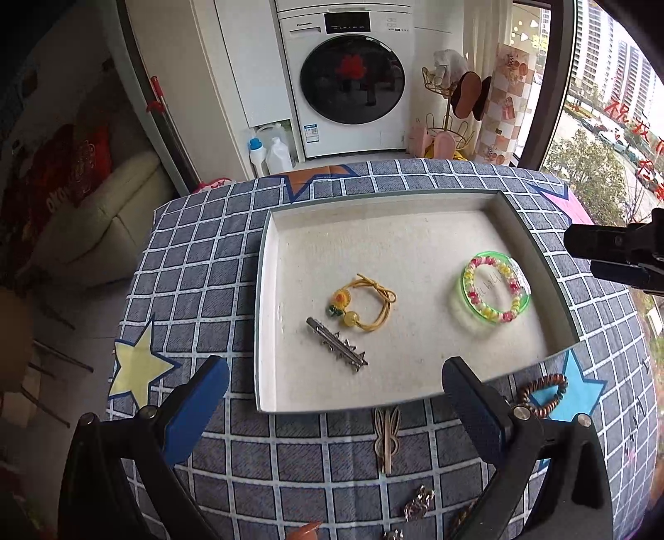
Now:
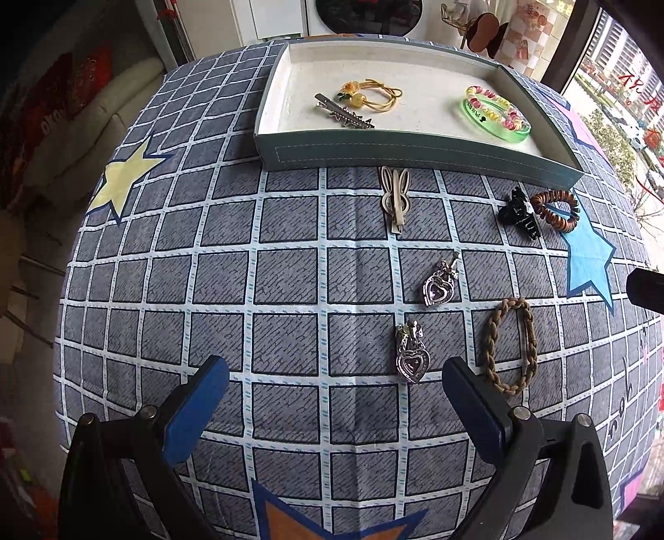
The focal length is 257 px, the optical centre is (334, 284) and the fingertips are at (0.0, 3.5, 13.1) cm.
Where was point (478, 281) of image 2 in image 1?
[451, 492]
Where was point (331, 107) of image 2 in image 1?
[324, 335]
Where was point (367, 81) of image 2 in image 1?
[359, 278]
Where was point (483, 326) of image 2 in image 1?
[451, 520]
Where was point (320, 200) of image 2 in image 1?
[323, 448]
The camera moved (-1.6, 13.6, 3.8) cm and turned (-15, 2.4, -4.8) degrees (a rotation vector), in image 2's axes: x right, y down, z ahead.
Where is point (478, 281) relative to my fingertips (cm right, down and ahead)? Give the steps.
Match in image 1: (451, 492)
Lens distortion: too large to triangulate
Estimated depth ≈ 14.5 cm
Right of the camera ≈ 9.1 cm
Down from the camera ≈ -0.1 cm
From the fingertips = (right, down, depth) − fingertips = (9.1, -0.1, 14.5) − (0.0, 3.5, 13.1) = (9.1, -3.6, 1.4) cm
Is that point where the fingertips would close? no
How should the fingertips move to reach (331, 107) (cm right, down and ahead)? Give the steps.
Match in image 1: (324, 335)
Lens distortion: too large to triangulate
Estimated depth ≈ 18.0 cm
Right of the camera ≈ -0.3 cm
Down from the camera ≈ -14.9 cm
From the fingertips = (right, down, depth) − fingertips = (-0.3, -14.9, 18.0) − (0.0, 3.5, 13.1) = (-0.3, -18.4, 4.9) cm
Is that point where the fingertips would close? no
